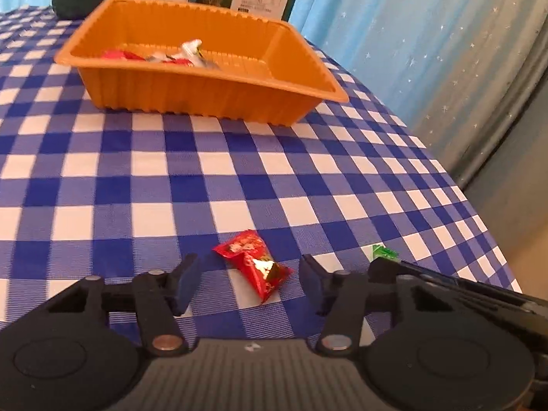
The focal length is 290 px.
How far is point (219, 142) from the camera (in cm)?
25.8
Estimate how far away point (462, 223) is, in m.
0.288
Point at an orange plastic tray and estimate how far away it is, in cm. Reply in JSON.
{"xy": [250, 49], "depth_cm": 39.1}
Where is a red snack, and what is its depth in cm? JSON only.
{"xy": [245, 251], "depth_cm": 16.9}
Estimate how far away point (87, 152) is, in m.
0.203
